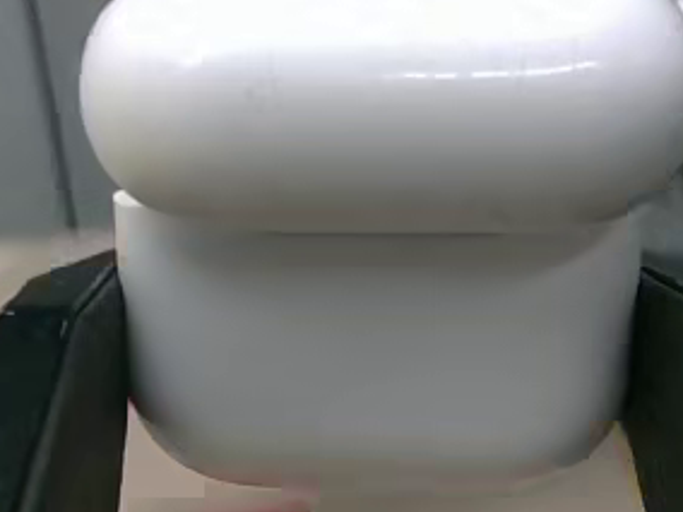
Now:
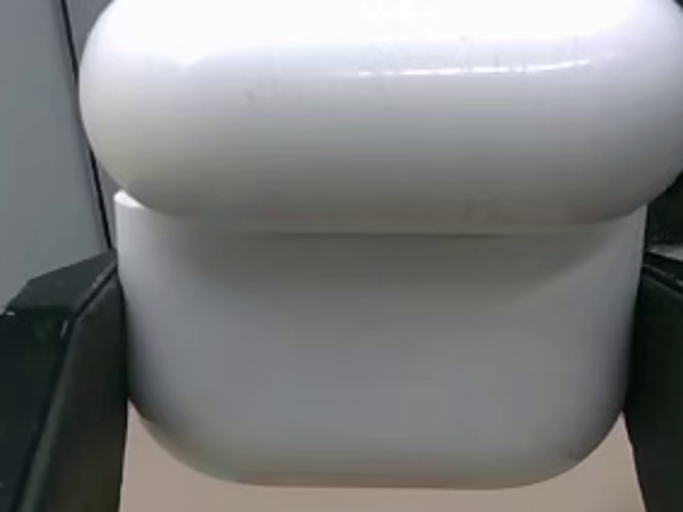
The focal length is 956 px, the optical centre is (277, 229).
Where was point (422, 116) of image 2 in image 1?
moved
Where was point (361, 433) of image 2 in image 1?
moved
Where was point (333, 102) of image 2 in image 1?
moved
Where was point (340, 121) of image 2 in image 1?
moved
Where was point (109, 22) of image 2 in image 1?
on the gripper
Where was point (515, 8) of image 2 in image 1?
on the gripper
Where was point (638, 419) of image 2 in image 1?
on the gripper
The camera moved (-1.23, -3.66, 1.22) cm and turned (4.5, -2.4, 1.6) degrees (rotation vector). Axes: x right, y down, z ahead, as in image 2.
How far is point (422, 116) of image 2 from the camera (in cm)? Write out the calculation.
In image 1: it moved, so can't triangulate
Estimated depth: about 7.2 cm
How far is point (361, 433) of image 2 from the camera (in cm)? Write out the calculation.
In image 1: it moved, so can't triangulate
Estimated depth: about 9.0 cm
